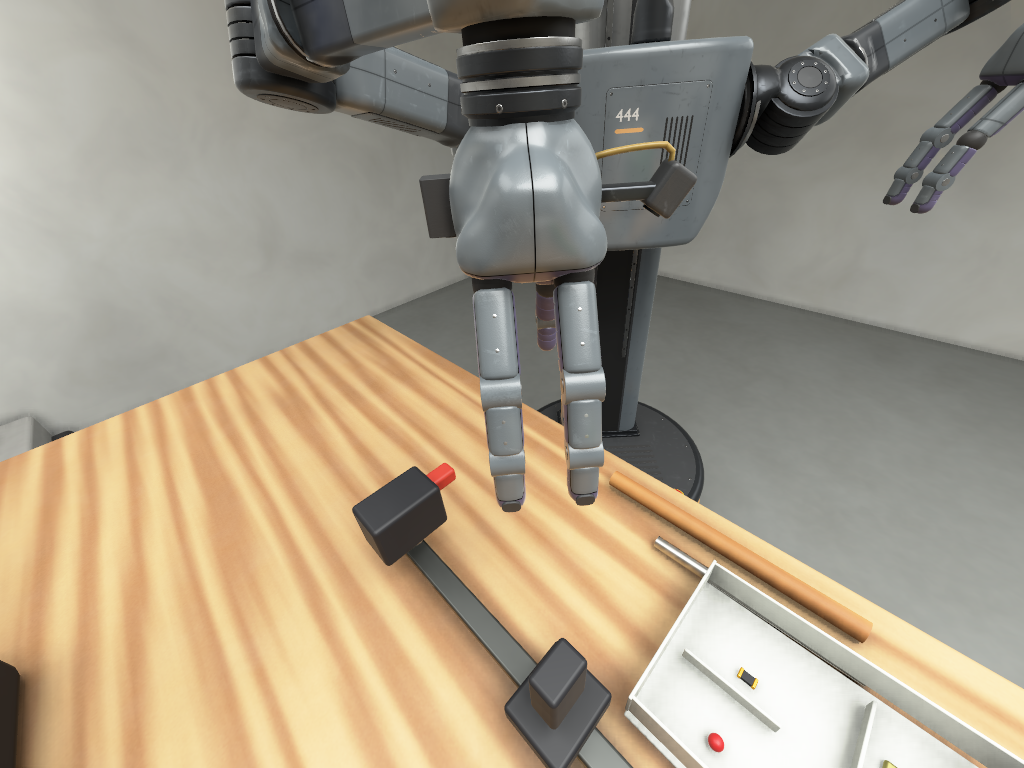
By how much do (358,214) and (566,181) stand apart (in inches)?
103.49

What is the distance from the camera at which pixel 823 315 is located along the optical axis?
2.348m

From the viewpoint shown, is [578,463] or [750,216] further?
[750,216]

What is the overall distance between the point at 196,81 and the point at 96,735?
236.7 centimetres

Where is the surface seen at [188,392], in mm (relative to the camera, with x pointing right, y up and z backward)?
(-657, -17, -804)

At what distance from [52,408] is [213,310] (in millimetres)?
777

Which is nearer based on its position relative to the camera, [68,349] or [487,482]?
[487,482]

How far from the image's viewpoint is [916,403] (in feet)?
5.561

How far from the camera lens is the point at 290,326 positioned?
240.2 centimetres

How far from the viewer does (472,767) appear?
326 millimetres

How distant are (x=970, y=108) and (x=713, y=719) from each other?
0.699m

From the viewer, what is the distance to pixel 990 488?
4.396 ft

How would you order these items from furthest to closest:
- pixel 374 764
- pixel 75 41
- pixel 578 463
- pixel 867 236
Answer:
pixel 867 236, pixel 75 41, pixel 374 764, pixel 578 463

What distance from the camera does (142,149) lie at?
5.574ft

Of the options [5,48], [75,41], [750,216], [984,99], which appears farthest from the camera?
[750,216]

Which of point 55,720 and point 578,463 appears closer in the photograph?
point 578,463

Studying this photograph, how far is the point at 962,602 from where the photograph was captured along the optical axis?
3.499ft

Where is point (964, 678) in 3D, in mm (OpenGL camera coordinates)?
(402, -262, -352)

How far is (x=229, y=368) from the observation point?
7.401 feet

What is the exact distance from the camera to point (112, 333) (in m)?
1.855

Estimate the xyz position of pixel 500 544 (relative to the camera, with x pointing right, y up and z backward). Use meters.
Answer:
(-0.014, -0.197, -0.486)

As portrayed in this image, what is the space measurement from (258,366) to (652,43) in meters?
0.935

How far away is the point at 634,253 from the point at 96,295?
2.305 m
